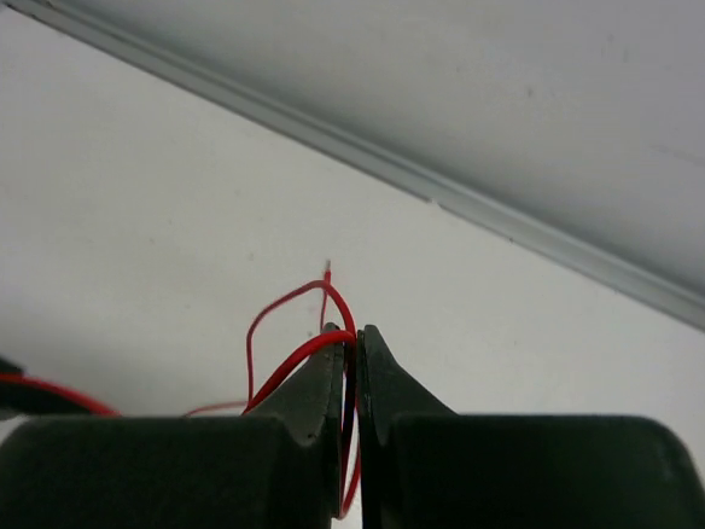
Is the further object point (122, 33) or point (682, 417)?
point (122, 33)

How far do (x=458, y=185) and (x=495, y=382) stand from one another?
25.0 centimetres

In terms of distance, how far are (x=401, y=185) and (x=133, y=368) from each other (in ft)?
1.173

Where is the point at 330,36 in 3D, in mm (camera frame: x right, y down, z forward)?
(-25, -252, 521)

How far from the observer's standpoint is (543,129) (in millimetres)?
494

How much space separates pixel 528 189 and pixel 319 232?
0.851 feet

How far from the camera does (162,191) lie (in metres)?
0.531

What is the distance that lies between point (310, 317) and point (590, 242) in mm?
367

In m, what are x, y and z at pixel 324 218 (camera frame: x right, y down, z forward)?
(-0.032, -0.052, 0.540)

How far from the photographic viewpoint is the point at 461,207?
0.582 metres

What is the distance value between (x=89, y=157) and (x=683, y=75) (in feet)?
1.954

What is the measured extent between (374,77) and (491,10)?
0.520 ft

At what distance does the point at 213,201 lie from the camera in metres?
0.533

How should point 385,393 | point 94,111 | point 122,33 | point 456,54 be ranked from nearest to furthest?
point 385,393 < point 456,54 < point 94,111 < point 122,33

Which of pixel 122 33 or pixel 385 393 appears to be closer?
pixel 385 393

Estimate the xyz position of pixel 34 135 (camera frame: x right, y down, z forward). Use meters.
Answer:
(-0.365, -0.148, 0.541)

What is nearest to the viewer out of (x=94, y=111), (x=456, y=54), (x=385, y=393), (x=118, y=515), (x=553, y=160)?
(x=118, y=515)

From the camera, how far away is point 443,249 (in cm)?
54.1

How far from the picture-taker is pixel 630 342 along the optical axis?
1.718 ft

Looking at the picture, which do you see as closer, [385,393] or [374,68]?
[385,393]

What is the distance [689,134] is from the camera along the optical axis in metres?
0.427

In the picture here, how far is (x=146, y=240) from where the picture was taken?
50.6cm

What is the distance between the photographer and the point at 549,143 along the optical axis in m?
0.505
